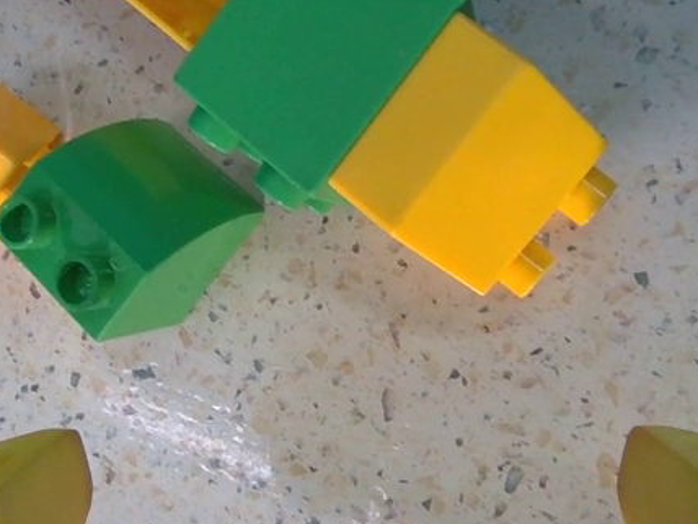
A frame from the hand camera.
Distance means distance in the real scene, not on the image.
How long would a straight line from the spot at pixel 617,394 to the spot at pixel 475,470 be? about 3.0 centimeters
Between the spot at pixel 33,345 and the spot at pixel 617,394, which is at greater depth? the spot at pixel 33,345
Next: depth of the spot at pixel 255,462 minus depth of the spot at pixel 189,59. about 3.4 centimeters
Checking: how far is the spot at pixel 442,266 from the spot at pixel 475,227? about 0.8 centimeters
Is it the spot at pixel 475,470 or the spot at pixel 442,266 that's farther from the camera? the spot at pixel 475,470
